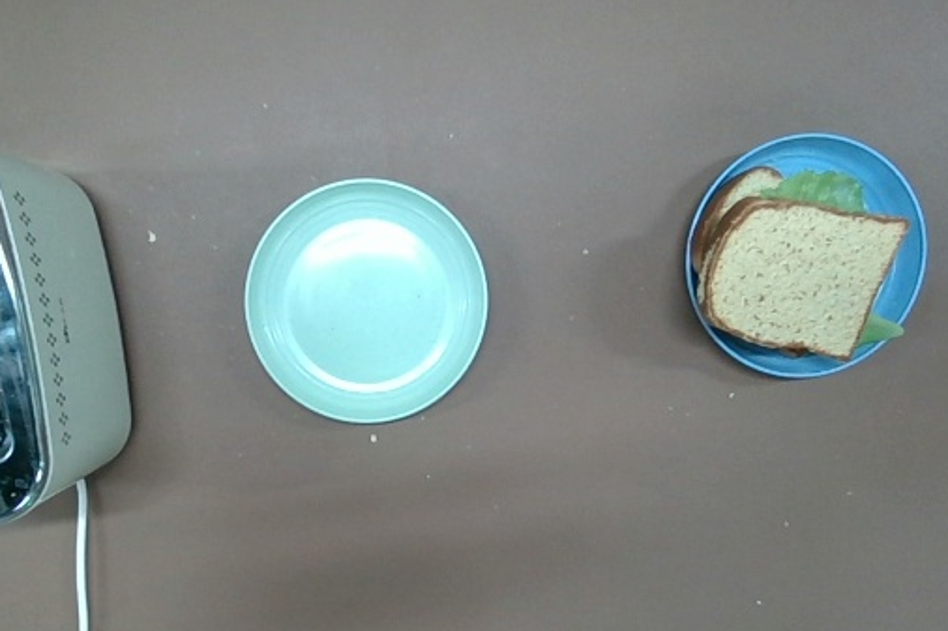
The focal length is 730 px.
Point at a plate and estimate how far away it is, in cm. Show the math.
Location: (364, 283)
Opposite edges: (367, 180), (367, 422)
Span in pixels = 422 - 180 = 242 px
Actual span ≈ 19.9 cm
Depth = focal length × actual span / span in pixels = 730 × 19.9 / 242 = 60.0 cm
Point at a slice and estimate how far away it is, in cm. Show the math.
Location: (793, 274)
Opposite edges: (707, 259), (877, 289)
Span in pixels = √((877 - 707)² + (289 - 259)²) = 173 px
Actual span ≈ 13.8 cm
Depth = focal length × actual span / span in pixels = 730 × 13.8 / 173 = 58.2 cm
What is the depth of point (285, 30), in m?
0.592
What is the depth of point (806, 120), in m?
0.603
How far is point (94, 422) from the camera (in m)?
0.530
